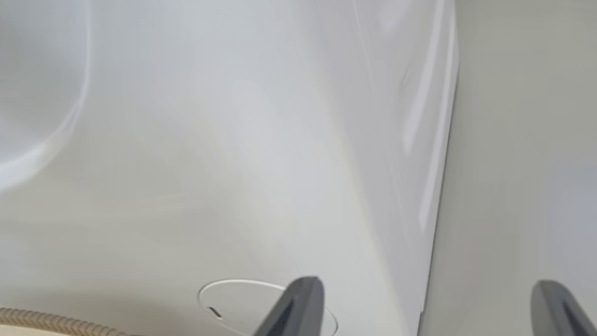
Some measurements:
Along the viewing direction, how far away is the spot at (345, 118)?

23 cm

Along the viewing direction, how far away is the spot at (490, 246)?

46 cm

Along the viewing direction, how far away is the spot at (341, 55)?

22 cm

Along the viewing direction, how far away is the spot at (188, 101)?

25 cm

